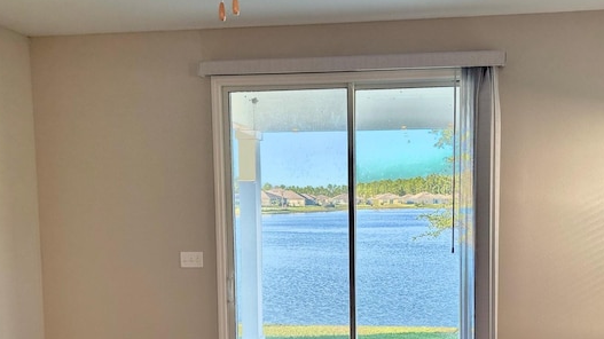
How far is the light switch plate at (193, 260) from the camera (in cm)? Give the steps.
Opposite edges: (180, 260), (203, 260)
Actual span ≈ 16.0 cm
Span in the image = 203 − 180 = 23 px
Focal length ≈ 500 px
Depth = focal length × actual span ÷ span in the image = 500 × 16.0 ÷ 23 = 347.8 cm
